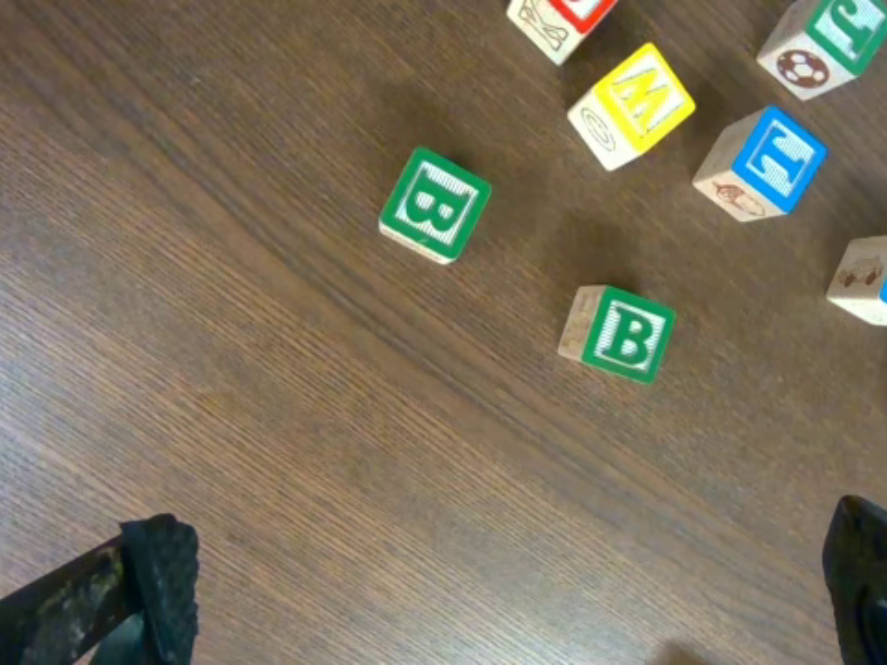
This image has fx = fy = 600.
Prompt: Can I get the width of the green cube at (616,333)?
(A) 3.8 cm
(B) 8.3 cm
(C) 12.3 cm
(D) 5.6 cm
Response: A

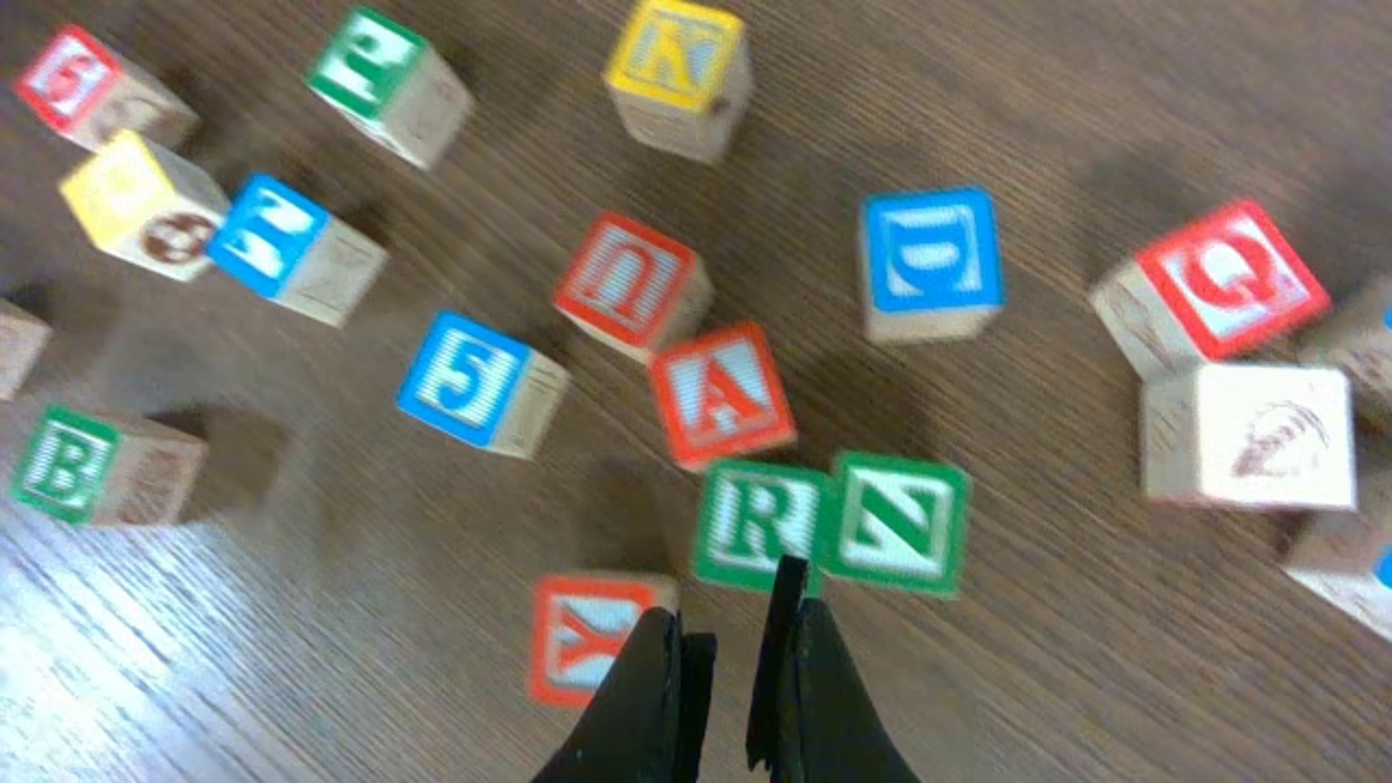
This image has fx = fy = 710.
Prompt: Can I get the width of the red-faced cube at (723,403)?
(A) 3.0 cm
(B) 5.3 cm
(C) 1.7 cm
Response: A

